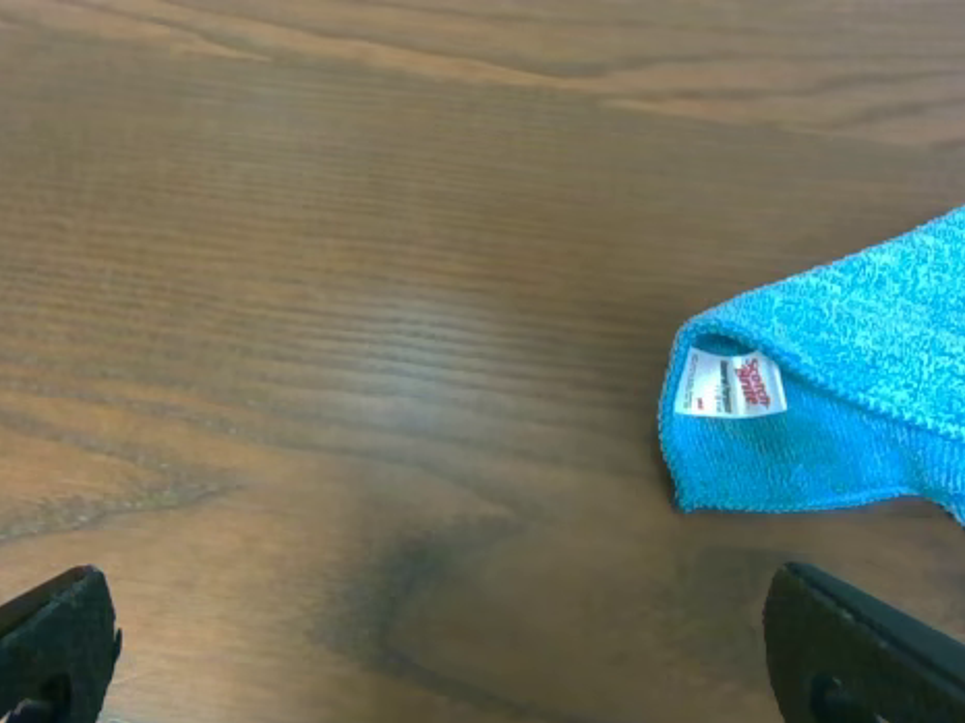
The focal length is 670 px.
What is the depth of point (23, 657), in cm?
7.5
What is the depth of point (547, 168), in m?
0.256
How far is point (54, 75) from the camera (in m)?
0.261
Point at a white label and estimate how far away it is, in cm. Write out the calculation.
Pixel: (732, 386)
Edge pixels: (679, 381), (782, 388)
Apparent size = sqrt((782 - 679)^2 + (388 - 381)^2) = 103 px
Real size ≈ 2.9 cm
Depth = focal length * real size / apparent size = 670 * 2.9 / 103 = 18.9 cm
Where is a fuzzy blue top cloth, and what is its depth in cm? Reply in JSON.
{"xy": [928, 338], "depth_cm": 19.8}
